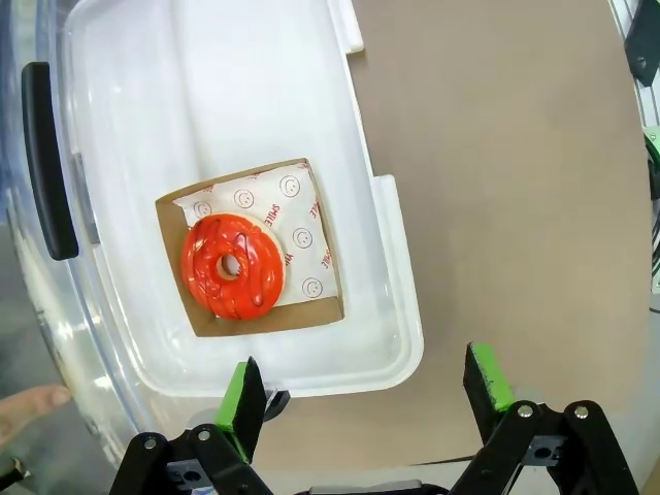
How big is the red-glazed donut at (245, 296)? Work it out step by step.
Real span: about 8.7 cm
Edge pixels: (233, 215), (233, 319)
Span in the image = 319 - 215 = 104 px
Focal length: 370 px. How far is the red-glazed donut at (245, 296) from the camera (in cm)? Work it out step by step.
Depth = focal length * real span / span in the image = 370 * 8.7 / 104 = 31.0 cm
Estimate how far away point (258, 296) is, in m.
0.296
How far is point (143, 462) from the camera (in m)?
0.081
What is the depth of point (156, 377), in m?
0.369
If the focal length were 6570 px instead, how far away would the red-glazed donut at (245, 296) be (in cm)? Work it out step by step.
Depth = focal length * real span / span in the image = 6570 * 8.7 / 104 = 549.6 cm
